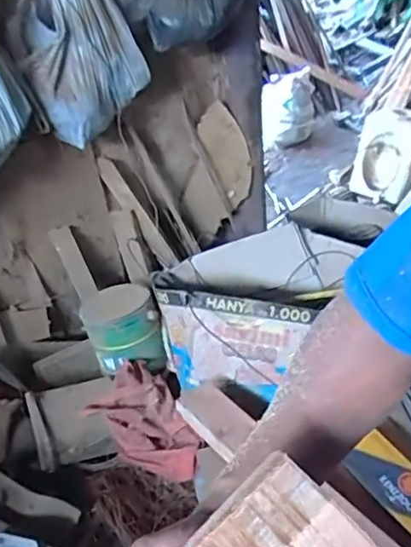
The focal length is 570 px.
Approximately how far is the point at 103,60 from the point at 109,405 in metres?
0.738

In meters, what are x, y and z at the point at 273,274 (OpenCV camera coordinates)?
(0.173, 0.007, 1.466)

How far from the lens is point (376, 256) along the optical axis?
398 millimetres

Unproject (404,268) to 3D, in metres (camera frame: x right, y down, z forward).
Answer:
(0.130, -0.002, 0.375)

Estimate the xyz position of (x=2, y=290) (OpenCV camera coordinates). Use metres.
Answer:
(-0.517, 0.046, 1.472)

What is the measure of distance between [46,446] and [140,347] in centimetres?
31.5

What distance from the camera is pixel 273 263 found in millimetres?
1463

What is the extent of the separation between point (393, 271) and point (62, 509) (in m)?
1.063

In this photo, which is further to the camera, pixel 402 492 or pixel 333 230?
pixel 333 230

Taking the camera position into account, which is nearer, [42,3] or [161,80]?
[42,3]

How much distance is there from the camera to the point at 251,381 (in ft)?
4.092

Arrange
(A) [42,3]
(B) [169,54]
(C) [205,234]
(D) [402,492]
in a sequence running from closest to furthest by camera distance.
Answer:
(D) [402,492] < (A) [42,3] < (B) [169,54] < (C) [205,234]

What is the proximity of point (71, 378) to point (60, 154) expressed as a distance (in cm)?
57.6

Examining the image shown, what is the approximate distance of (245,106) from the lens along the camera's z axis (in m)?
1.615

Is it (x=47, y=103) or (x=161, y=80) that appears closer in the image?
(x=47, y=103)

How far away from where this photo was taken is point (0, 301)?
1.483m

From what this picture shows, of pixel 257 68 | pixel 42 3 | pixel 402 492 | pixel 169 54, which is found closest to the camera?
pixel 402 492

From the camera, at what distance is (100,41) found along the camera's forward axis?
124.0 centimetres

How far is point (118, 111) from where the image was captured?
1384 millimetres

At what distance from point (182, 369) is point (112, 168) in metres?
0.551

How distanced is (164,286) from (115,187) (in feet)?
1.023

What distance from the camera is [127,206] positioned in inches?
62.73

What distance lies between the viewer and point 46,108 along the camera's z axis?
1275 mm
